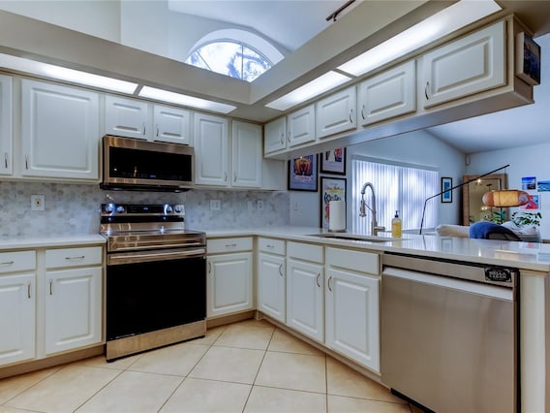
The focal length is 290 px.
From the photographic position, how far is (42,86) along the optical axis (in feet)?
6.74

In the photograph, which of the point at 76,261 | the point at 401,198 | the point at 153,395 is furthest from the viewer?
the point at 401,198

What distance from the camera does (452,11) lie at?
1.45m

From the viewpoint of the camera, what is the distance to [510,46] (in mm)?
1448

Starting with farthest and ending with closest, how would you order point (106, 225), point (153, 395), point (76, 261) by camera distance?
point (106, 225)
point (76, 261)
point (153, 395)

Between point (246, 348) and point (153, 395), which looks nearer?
point (153, 395)

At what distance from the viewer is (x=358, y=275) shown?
1.85m

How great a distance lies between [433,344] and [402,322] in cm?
17

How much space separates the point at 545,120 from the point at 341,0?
15.8 ft

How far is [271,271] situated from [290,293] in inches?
11.7

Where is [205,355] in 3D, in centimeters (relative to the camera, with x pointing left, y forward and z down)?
(52, 215, 110)

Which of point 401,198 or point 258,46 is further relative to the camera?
point 401,198

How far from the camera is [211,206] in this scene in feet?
10.3

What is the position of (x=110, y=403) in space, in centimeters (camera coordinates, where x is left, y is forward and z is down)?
(91, 157, 109)

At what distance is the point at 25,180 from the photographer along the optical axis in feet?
6.88

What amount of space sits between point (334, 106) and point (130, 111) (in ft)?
5.59

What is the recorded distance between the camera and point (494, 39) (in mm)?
1482

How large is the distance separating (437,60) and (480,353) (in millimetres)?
1521

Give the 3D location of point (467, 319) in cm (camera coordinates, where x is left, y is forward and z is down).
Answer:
(-84, 132, 50)

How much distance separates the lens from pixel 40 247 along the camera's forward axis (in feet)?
6.04

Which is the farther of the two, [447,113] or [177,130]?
[177,130]

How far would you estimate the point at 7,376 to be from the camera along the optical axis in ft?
5.92

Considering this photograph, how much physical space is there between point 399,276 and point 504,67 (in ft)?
3.75
